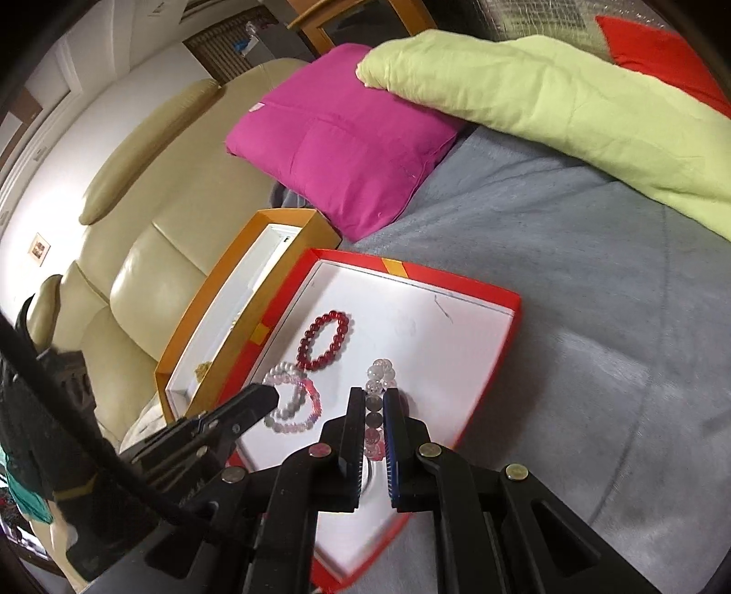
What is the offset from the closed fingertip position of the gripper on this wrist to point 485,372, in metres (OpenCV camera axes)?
(0.083, 0.000, 0.061)

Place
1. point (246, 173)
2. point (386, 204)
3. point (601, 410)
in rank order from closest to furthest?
point (601, 410), point (386, 204), point (246, 173)

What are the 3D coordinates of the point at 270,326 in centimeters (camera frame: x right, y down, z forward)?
(-12.4, 0.6, 33.6)

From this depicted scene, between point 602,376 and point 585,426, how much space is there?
39 millimetres

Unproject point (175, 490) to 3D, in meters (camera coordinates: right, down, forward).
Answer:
(-0.084, 0.072, 0.083)

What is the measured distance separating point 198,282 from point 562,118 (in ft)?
1.999

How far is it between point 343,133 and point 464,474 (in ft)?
1.301

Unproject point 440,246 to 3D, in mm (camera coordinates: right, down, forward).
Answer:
(73, -78, 277)

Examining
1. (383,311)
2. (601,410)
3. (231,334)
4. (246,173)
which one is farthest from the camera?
(246,173)

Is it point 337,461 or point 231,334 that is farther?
point 231,334

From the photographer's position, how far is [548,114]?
191mm

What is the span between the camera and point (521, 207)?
0.251 meters

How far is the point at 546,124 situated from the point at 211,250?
562 millimetres

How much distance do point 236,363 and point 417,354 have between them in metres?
0.224

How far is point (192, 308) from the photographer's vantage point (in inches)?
16.55

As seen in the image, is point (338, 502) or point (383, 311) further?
point (383, 311)

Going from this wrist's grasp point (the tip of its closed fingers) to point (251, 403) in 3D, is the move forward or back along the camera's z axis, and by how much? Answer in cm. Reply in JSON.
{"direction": "forward", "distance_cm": 2.8}

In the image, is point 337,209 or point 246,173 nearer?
point 337,209

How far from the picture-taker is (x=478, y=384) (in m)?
0.188

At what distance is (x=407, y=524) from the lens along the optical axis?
0.162m

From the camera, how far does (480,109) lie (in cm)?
23.8

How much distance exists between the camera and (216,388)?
30.5cm

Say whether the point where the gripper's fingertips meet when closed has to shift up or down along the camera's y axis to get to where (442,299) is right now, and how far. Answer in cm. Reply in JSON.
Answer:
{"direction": "up", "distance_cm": 5.7}

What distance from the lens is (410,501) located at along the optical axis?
62 millimetres

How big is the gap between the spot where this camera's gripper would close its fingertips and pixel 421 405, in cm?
8.6

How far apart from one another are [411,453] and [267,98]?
553 mm

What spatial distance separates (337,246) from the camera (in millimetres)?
376
